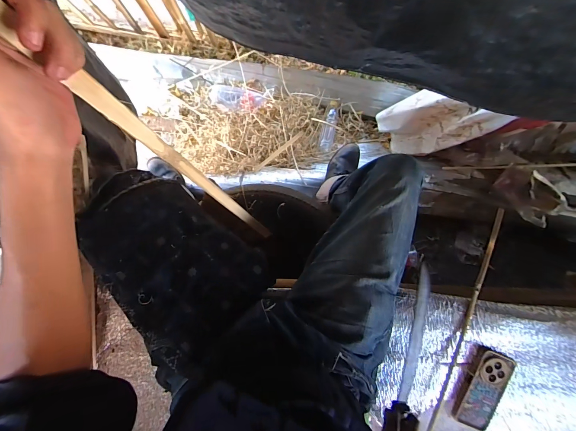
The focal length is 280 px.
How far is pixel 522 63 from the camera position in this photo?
50.5 centimetres

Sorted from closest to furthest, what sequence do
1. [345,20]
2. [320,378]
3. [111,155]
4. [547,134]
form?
[320,378], [345,20], [111,155], [547,134]

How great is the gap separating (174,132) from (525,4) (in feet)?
3.377

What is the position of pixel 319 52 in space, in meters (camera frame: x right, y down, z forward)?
(0.070, -0.362, 0.631)

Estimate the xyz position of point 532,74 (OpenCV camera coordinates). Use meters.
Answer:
(0.439, -0.253, 0.520)

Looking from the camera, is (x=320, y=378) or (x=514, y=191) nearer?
(x=320, y=378)

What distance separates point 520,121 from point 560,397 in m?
0.652

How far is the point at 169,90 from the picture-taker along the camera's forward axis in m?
1.084

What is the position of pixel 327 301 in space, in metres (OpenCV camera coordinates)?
(0.066, 0.147, 0.473)

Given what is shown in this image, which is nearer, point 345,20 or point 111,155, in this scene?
point 345,20

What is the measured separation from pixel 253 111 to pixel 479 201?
3.024ft

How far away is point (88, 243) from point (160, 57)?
84.8cm

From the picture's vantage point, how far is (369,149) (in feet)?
3.924

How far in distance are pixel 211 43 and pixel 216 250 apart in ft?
3.330

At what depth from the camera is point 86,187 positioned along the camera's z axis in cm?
50.8

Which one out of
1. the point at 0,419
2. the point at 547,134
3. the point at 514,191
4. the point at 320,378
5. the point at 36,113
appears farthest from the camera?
the point at 547,134

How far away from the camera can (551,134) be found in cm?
112.6

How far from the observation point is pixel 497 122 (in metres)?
0.788

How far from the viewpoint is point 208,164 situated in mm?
1038

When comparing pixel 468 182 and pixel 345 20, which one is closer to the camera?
pixel 345 20

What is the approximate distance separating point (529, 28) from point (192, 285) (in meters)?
0.656

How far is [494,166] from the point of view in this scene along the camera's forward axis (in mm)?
1079

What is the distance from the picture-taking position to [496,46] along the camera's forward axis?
1.565ft
